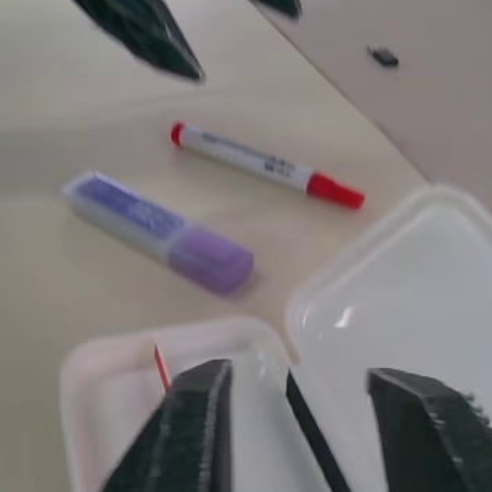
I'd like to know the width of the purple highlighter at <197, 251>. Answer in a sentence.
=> From the image, the width of the purple highlighter at <197, 251> is estimated at 0.024 m.
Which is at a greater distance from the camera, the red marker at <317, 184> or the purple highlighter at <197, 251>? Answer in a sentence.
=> Seen from the camera, of the red marker at <317, 184> and the purple highlighter at <197, 251> the further one is the red marker.
